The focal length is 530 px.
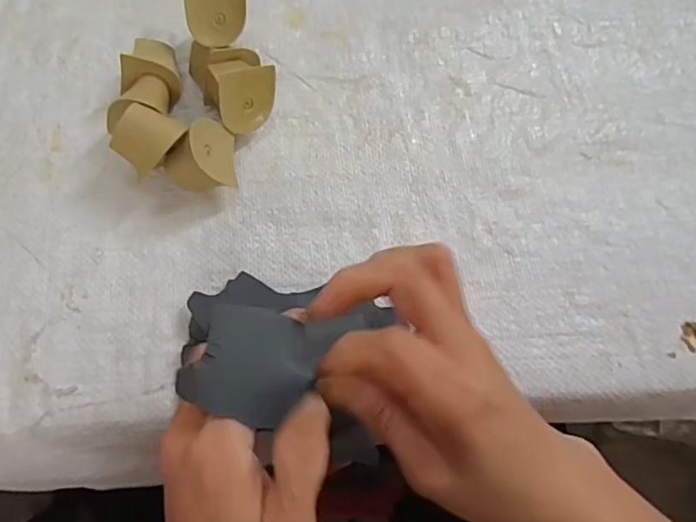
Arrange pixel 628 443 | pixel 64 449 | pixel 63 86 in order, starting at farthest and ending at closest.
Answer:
1. pixel 628 443
2. pixel 63 86
3. pixel 64 449

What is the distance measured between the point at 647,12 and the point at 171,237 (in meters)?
0.416

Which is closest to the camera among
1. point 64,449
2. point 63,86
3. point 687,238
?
point 64,449

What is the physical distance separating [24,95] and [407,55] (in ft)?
0.985

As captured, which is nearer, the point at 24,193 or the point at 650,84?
the point at 24,193

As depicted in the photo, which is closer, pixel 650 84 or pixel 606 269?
pixel 606 269

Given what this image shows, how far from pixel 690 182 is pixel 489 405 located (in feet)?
0.963

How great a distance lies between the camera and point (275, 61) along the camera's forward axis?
393 millimetres

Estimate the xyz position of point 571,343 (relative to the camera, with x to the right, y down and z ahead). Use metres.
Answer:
(0.133, 0.047, 0.369)

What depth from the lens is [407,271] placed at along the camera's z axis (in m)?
0.232

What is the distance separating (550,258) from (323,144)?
0.170 metres

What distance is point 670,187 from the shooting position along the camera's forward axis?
414 millimetres

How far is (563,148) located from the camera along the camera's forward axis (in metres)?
0.407

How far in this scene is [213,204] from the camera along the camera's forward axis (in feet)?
1.161

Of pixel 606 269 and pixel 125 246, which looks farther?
pixel 606 269

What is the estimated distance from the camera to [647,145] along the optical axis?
41.6 cm

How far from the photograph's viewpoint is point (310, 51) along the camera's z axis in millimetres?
399

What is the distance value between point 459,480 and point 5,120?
36.7cm

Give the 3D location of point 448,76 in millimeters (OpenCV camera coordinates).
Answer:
(74, -145, 412)

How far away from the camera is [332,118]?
388 mm

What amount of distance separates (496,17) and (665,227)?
197 mm

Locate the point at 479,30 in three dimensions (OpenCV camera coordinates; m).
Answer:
(0.102, -0.187, 0.426)

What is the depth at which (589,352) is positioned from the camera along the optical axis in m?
0.370
